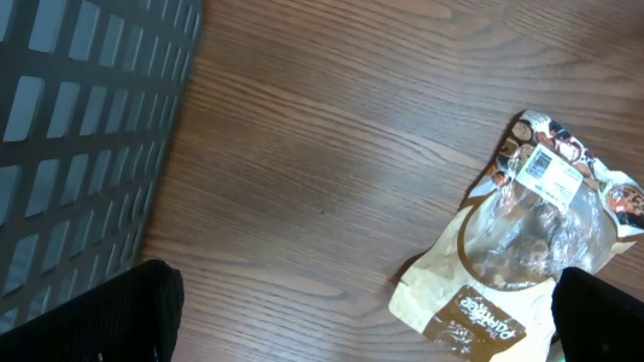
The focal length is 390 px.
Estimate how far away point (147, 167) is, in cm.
32.0
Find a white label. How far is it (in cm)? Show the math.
Location: (549, 176)
Edges: (527, 161), (574, 194)
Size in pixels = √((574 - 527)² + (194 - 161)²) = 57 px
True size ≈ 4.9 cm
Distance from the camera = focal length × true size / size in pixels = 390 × 4.9 / 57 = 33.5 cm
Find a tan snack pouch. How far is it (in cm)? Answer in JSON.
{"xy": [557, 211], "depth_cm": 34.4}
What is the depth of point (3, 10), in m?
0.133
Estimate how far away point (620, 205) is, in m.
0.349
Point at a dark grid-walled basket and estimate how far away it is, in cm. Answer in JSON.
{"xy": [91, 11], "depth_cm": 18.0}
